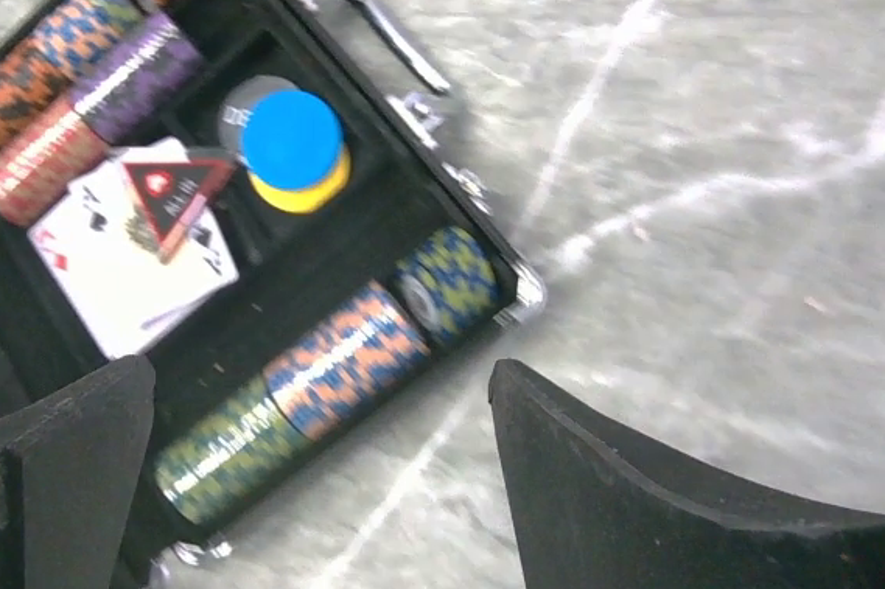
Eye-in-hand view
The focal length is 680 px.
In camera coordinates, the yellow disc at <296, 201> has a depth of 13.4 in.
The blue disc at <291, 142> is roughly 1.9 in across.
